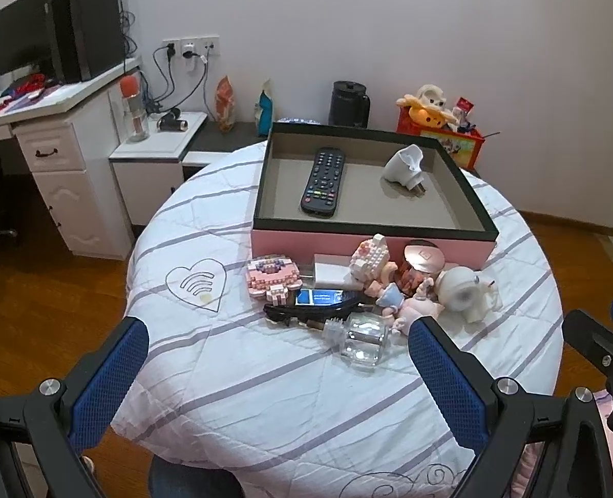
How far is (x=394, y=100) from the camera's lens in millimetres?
1209

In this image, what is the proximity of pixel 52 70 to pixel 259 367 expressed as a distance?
1.474m

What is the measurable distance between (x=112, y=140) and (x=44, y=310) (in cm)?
76.6

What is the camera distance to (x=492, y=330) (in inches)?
11.52

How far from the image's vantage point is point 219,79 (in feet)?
3.754

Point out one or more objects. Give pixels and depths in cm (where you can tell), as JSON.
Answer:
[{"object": "round quilted table", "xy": [283, 384], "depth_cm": 24.5}, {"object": "white desk", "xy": [43, 112], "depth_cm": 66.4}, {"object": "clear glass bottle", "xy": [360, 338]}, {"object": "red toy box", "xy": [442, 132]}, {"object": "black remote", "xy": [324, 182], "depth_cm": 41.9}, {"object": "pink box", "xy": [300, 242], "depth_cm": 31.8}]

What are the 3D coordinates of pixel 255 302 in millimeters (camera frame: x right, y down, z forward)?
(-49, 51, 300)

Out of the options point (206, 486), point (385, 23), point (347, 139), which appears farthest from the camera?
point (385, 23)

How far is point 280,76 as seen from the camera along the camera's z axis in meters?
1.143

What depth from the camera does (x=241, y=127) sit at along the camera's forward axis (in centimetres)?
121.9

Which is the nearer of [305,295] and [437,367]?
[437,367]

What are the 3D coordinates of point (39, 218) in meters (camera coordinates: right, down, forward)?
(-1.493, -0.146, 1.300)

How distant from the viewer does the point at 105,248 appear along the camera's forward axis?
1.134 metres

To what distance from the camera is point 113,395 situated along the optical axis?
0.245 ft

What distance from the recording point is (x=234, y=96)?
3.931ft

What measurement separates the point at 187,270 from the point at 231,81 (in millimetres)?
1117

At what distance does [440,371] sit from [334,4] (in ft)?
4.183

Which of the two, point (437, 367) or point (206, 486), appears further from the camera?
point (206, 486)
